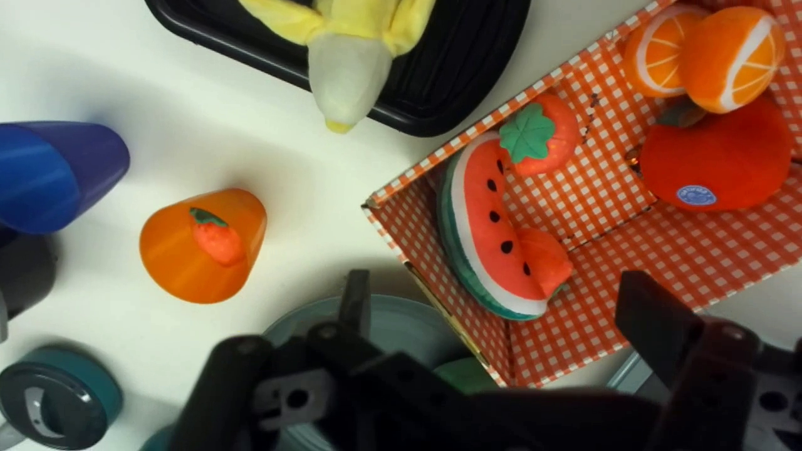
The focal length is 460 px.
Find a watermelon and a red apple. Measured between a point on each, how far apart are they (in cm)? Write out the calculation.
Watermelon: at (485, 232), depth ≈ 30.1 cm
Red apple: at (714, 157), depth ≈ 27.4 cm
Difference across the image ≈ 13.9 cm
Depth difference = 30.1 - 27.4 = 2.7 cm
Distance = √(difference across the image² + depth difference²) = √(13.9² + 2.7²) = 14.2 cm
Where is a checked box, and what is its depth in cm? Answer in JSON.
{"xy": [589, 326], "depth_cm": 32.7}
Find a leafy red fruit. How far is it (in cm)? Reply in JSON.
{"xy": [542, 134], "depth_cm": 29.6}
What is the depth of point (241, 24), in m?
0.337
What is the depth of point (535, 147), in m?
0.301
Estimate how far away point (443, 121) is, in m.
0.326
